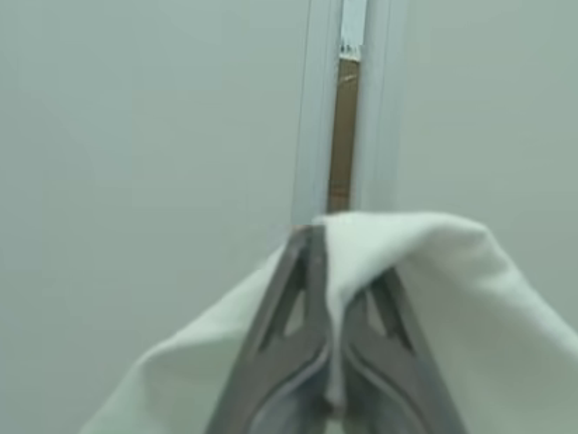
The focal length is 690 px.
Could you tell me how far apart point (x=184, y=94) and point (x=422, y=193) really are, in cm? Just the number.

22

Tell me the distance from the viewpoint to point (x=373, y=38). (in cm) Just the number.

59

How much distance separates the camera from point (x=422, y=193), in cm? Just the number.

59

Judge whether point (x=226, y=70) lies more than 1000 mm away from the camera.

No

